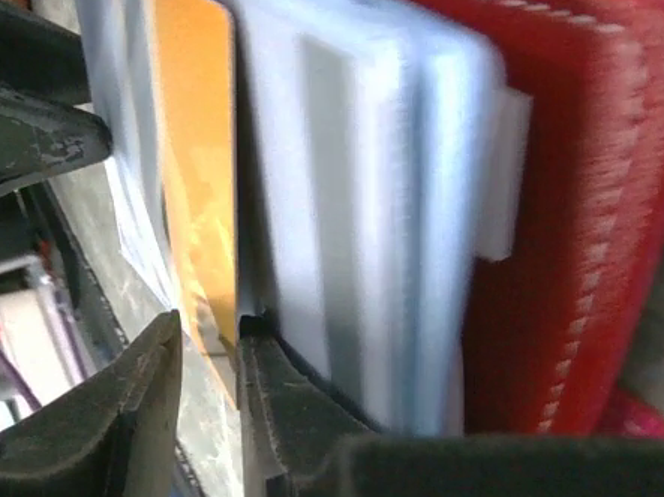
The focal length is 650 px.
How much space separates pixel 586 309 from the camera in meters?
0.071

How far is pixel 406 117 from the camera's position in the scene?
66mm

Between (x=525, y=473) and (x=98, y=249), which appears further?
(x=98, y=249)

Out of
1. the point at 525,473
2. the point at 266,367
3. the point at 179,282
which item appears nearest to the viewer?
the point at 525,473

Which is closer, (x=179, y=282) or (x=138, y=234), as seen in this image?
(x=179, y=282)

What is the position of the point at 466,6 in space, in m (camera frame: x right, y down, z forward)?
(0.014, -0.025, 0.071)

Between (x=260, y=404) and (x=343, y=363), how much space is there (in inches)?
0.55

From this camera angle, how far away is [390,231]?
0.074m

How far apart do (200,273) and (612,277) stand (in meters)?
0.088

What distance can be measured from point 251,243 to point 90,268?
0.299 m

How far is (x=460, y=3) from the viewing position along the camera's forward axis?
0.072 meters

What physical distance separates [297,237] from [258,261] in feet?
0.079

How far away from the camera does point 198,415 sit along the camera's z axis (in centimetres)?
25.4

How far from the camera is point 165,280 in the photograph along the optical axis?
162 mm

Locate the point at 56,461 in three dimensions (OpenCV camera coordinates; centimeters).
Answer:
(-2.9, 2.2, 6.4)

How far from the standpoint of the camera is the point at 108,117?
16.3 centimetres

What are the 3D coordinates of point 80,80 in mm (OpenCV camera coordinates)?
(-73, -49, 180)

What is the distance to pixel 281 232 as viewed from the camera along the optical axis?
0.349ft

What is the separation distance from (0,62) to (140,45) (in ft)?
0.225

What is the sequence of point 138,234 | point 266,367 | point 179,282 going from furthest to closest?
point 138,234, point 179,282, point 266,367

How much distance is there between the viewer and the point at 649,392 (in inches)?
2.90

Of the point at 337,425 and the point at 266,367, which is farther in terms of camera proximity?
the point at 266,367

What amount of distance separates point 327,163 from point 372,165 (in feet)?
0.038
